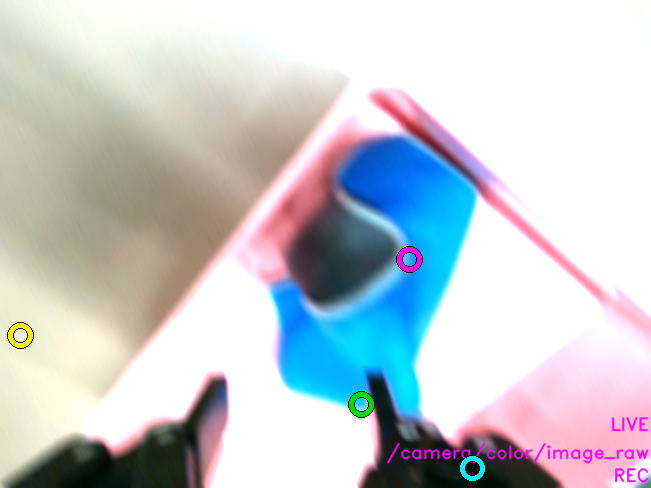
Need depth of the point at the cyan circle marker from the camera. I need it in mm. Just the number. 100
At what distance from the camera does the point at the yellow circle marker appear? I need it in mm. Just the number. 338
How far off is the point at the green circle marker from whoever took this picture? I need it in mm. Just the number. 272
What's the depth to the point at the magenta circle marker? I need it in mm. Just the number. 228
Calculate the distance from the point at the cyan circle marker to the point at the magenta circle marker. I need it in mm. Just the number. 136
